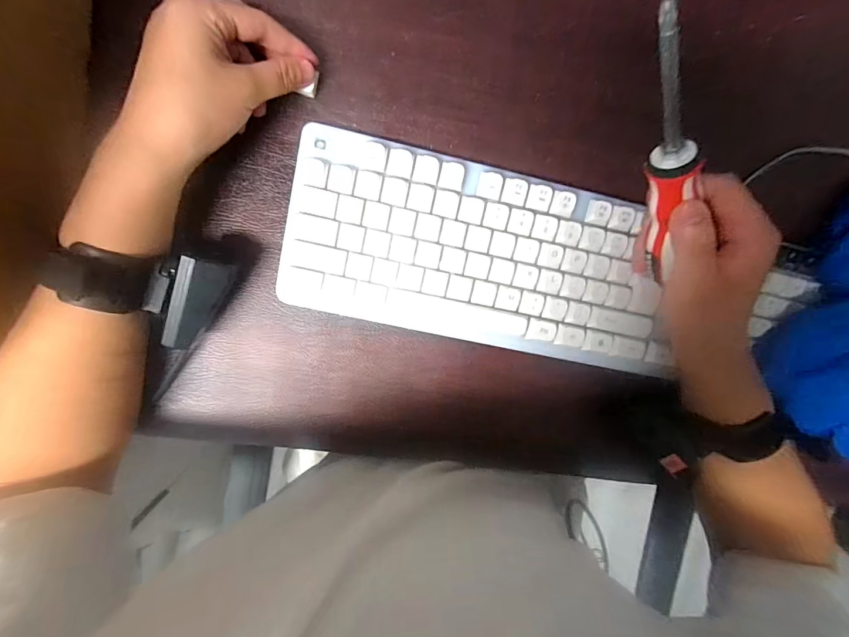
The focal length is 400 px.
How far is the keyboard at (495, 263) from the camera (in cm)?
30.7
